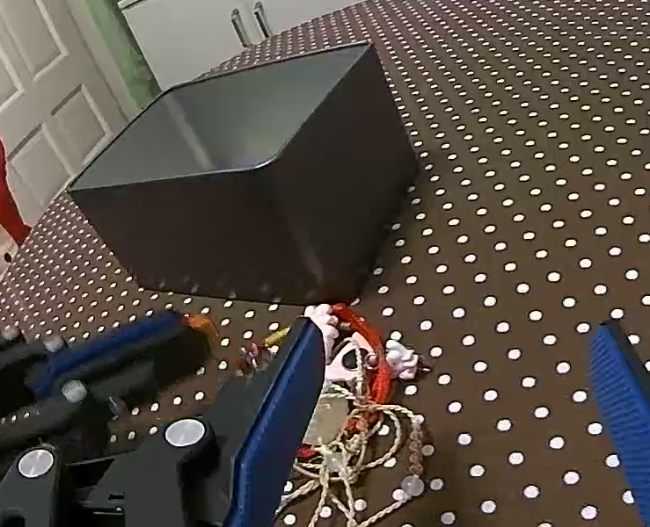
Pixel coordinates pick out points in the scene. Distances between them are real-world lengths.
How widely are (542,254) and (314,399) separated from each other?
113 mm

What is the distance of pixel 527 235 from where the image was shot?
7.64 inches

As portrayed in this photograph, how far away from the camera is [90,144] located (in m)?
2.119

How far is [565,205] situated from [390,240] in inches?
2.89

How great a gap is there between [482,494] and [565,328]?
0.060 metres

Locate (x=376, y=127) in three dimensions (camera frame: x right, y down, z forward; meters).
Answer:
(0.020, -0.056, 0.220)

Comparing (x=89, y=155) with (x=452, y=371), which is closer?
(x=452, y=371)

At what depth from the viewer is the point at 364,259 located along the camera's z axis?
8.47 inches

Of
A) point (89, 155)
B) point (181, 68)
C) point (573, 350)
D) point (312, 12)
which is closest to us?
point (573, 350)

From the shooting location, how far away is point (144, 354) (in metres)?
0.160

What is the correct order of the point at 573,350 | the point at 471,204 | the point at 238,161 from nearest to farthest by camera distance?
1. the point at 573,350
2. the point at 238,161
3. the point at 471,204

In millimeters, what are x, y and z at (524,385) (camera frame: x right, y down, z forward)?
(58, 38, 154)

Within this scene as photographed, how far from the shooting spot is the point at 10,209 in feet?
3.202

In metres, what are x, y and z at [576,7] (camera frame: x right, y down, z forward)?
(0.171, -0.180, 0.321)

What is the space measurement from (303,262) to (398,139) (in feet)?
0.258

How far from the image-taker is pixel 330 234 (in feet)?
0.645

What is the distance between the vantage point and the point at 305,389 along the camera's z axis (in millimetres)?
108

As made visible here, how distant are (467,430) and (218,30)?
48.62 inches

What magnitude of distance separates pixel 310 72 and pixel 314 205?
0.070m

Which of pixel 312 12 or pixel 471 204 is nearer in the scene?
pixel 471 204

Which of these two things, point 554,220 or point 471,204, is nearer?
point 554,220

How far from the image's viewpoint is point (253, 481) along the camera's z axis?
0.259 feet

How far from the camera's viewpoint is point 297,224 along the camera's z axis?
0.185 meters
